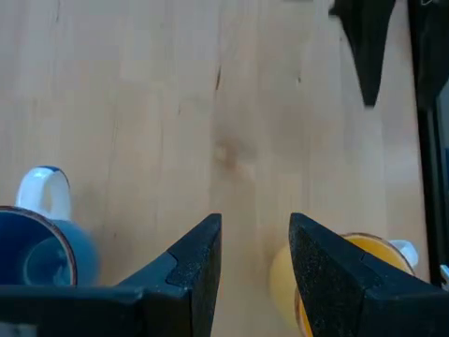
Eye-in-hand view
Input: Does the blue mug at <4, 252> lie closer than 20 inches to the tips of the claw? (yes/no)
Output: yes
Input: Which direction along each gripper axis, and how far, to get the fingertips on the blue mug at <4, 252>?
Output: left: 6.8 inches, down: 2.9 inches, forward: 3.5 inches
